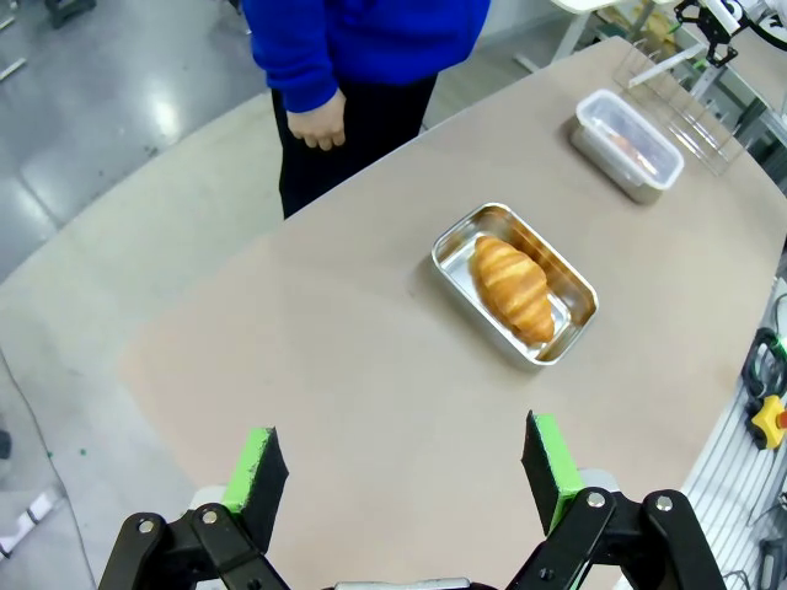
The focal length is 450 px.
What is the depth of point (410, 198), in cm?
56.6
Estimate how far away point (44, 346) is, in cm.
126.9
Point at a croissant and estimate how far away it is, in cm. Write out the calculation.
Location: (512, 283)
Edge pixels: (475, 248), (554, 327)
Apparent size = √((554 - 475)² + (327 - 248)²) = 112 px
Actual size ≈ 13.2 cm
Depth = focal length · actual size / apparent size = 450 · 13.2 / 112 = 53.0 cm
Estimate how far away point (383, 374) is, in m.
0.475
